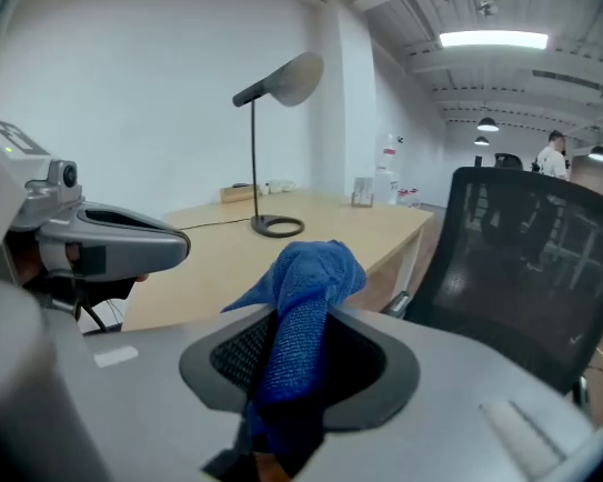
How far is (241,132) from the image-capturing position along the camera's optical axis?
94.6 centimetres

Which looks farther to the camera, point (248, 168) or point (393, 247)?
point (248, 168)

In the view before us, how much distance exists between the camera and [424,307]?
34.3 cm

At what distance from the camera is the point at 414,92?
209.2 centimetres

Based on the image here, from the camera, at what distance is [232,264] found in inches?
14.66

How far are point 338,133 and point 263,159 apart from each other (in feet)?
2.143

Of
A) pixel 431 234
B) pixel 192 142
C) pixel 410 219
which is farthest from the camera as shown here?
pixel 431 234

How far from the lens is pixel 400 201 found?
2398mm

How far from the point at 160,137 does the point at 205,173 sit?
35.5 cm

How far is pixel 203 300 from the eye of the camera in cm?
27.1

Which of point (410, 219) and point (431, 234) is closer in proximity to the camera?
point (410, 219)

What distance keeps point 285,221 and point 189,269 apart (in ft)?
1.130

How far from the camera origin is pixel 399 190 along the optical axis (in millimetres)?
2387

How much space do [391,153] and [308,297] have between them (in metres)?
2.260

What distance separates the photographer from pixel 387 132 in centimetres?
193.9

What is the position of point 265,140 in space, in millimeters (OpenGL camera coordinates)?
(-261, 720, -1066)

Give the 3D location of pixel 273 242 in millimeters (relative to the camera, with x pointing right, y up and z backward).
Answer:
(-78, -5, -469)

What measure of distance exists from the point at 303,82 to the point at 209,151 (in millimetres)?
825

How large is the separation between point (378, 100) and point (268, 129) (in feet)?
5.666

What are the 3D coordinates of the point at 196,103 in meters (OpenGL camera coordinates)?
(-0.644, 0.804, -0.712)

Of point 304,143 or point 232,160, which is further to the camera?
point 304,143

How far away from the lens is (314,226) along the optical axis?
57.0 cm

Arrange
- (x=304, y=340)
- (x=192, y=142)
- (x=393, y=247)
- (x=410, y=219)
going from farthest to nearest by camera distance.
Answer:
(x=192, y=142) → (x=410, y=219) → (x=393, y=247) → (x=304, y=340)
